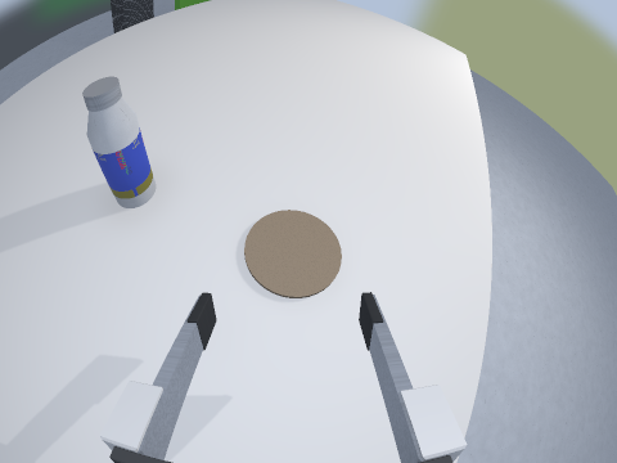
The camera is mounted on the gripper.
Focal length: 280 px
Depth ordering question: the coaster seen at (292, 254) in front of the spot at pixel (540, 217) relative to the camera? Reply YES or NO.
YES
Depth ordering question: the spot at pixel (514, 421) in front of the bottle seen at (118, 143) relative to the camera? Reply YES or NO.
NO
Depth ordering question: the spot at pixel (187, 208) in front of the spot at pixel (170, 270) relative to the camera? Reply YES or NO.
NO
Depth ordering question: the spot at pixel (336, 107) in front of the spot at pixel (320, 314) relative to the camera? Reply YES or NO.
NO
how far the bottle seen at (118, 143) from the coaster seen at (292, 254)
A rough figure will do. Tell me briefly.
roughly 17 cm
